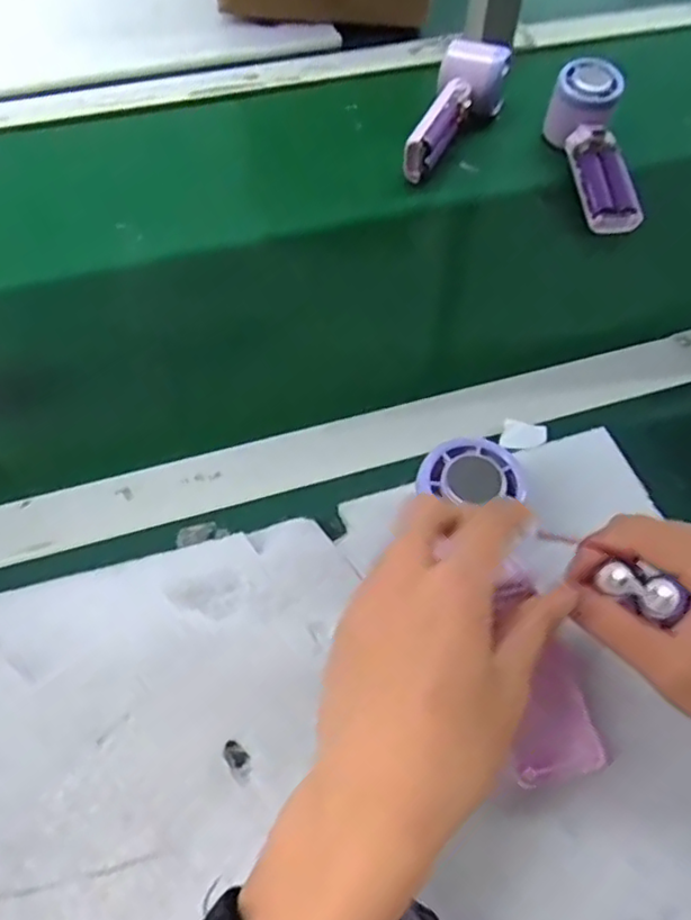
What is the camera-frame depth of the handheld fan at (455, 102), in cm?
62.2
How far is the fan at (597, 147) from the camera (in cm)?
60.1
